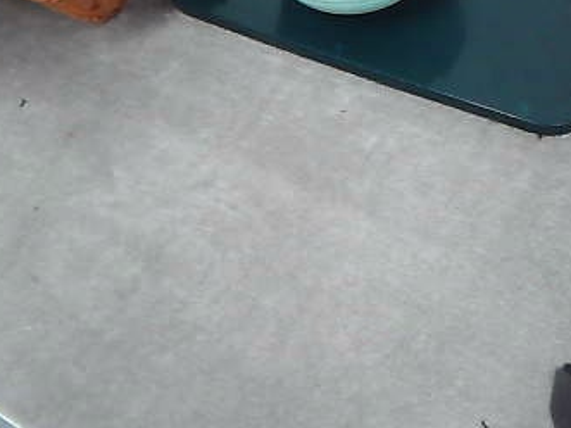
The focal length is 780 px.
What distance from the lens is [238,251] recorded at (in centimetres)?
39.9

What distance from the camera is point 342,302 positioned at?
0.378 metres

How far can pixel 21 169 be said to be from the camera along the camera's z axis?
17.61 inches

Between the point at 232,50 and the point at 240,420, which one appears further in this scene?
the point at 232,50

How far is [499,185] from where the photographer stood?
39.1 centimetres

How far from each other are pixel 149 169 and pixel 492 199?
0.185 metres

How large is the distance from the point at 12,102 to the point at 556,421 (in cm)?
41.8

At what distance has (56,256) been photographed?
417 millimetres

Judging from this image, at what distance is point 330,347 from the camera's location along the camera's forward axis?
1.210 feet

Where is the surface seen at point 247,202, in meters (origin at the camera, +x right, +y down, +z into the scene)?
(-0.020, -0.006, 0.412)

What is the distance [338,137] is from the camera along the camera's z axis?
0.420 metres

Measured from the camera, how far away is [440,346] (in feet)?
1.182

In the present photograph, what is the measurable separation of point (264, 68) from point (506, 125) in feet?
0.457

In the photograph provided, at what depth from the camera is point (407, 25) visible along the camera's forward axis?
0.441m

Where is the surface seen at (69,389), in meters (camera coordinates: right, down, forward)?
(-0.106, 0.086, 0.382)

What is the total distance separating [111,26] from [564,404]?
42.2cm

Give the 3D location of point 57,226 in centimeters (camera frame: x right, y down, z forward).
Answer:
(-12.5, 0.7, 42.5)

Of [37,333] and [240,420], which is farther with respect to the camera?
[37,333]

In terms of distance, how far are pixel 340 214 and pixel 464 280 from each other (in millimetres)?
70

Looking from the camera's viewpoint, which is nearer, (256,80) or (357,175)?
(357,175)

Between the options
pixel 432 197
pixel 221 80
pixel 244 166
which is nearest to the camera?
pixel 432 197

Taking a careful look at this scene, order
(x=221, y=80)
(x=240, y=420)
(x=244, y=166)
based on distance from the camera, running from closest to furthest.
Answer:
(x=240, y=420) < (x=244, y=166) < (x=221, y=80)

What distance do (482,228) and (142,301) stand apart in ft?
0.571
